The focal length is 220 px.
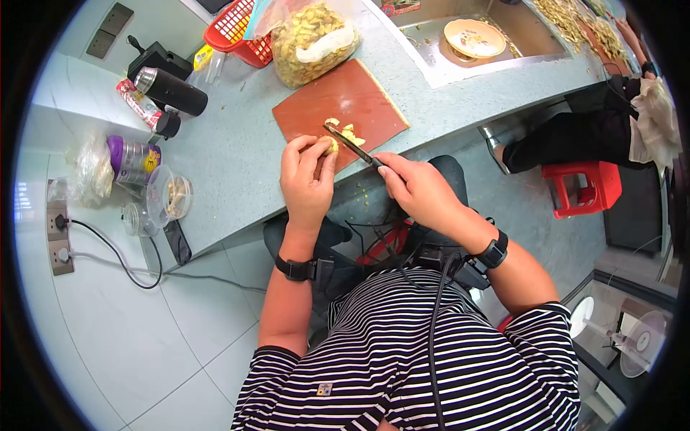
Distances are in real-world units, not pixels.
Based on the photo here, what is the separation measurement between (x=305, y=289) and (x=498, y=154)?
3.895ft

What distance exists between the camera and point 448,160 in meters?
0.594

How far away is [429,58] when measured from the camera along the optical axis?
1.894 ft

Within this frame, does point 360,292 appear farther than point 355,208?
No

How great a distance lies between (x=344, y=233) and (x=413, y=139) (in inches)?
30.18

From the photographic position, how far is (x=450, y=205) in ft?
0.928

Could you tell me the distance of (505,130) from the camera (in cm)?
101.1

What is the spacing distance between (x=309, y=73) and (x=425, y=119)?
0.227 m

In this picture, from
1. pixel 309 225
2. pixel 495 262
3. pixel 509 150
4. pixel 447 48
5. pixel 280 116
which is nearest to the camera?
pixel 495 262

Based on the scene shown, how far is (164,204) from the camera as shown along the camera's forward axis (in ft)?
1.391

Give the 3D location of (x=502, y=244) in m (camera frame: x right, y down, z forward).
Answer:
(0.219, 0.051, 0.263)

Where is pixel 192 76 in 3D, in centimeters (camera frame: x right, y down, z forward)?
(-45.4, -37.9, 41.9)

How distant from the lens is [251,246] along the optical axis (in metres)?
0.925

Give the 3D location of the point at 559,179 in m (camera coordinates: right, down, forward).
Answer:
(1.439, -0.209, 1.010)

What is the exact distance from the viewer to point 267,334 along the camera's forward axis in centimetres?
34.1

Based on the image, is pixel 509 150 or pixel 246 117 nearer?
pixel 246 117

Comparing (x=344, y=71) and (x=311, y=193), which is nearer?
(x=311, y=193)

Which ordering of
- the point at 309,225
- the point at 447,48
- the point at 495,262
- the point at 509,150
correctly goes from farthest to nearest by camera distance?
the point at 509,150 > the point at 447,48 > the point at 309,225 > the point at 495,262

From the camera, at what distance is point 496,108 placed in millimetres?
339

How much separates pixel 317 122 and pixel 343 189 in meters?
0.781

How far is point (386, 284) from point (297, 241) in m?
0.189

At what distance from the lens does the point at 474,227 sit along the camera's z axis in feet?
0.901

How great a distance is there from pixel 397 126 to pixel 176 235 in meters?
0.778
